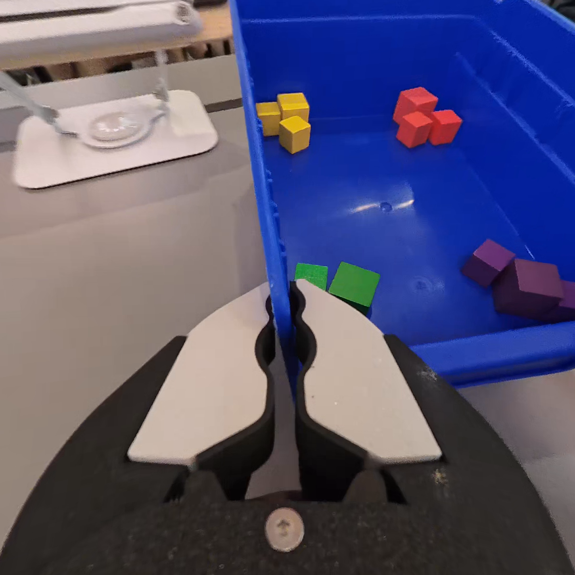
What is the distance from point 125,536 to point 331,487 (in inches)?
6.00

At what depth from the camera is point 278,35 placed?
0.889ft

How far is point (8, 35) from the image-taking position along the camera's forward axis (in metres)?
0.24

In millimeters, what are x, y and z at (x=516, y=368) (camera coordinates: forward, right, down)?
(143, 105, 38)

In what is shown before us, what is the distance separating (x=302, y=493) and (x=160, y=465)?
149 mm

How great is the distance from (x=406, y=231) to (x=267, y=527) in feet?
0.76

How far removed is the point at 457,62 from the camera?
0.966 feet

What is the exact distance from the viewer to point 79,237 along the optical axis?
12.15 inches

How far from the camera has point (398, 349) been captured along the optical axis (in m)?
0.09

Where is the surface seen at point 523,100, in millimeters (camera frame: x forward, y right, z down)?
(236, 168, -131)

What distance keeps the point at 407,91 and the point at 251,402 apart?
1.080ft

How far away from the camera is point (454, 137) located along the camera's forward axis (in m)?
0.30

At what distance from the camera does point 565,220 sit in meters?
0.21

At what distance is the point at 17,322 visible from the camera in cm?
25.2

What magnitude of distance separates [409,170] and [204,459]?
0.947 feet

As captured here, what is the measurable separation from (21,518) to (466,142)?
35.6 cm

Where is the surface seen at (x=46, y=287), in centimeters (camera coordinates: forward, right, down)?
(27.3, -20.4, 0.2)

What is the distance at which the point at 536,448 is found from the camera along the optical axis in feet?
0.62
